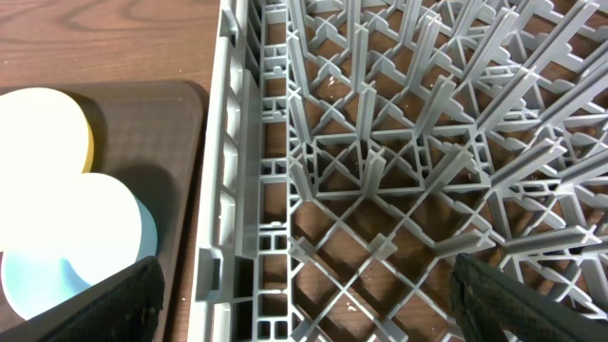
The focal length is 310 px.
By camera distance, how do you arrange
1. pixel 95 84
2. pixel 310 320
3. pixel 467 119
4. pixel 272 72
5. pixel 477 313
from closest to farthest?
pixel 477 313 → pixel 310 320 → pixel 467 119 → pixel 272 72 → pixel 95 84

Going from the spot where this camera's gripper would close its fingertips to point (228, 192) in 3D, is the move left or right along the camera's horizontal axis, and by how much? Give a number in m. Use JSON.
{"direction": "left", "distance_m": 0.052}

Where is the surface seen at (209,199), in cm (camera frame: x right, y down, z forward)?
(-5.7, 1.9, 19.2)

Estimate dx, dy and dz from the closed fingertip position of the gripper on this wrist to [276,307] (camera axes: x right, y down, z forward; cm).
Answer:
(-2.0, 7.9, 16.0)

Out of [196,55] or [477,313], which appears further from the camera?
[196,55]

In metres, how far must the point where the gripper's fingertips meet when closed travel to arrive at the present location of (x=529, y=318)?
0.057

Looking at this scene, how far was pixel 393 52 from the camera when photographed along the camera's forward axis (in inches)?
12.41

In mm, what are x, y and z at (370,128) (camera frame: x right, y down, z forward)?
(59, -35, 263)

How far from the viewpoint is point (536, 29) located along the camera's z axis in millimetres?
312

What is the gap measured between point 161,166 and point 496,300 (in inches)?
12.25

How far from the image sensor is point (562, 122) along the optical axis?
0.261 meters

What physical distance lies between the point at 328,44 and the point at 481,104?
16.7 cm

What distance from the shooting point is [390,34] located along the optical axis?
32.4 centimetres

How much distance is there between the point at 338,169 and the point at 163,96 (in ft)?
0.715

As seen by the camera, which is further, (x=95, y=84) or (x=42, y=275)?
(x=95, y=84)

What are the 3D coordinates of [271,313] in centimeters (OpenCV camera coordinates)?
(-2.5, 11.9, 25.3)

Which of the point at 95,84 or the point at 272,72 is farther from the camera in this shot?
the point at 95,84

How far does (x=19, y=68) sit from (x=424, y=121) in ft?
1.632

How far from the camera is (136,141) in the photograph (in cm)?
33.3

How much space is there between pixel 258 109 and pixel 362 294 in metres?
0.191

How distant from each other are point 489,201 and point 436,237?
2.09 inches

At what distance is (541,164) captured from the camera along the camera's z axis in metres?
0.202

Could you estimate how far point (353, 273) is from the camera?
259mm

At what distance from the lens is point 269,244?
26.9cm

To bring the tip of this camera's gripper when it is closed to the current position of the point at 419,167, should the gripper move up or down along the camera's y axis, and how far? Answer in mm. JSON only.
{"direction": "up", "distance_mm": 37}

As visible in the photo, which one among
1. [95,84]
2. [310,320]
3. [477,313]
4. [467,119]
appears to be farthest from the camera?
[95,84]

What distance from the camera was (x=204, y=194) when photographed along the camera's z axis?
0.193 metres
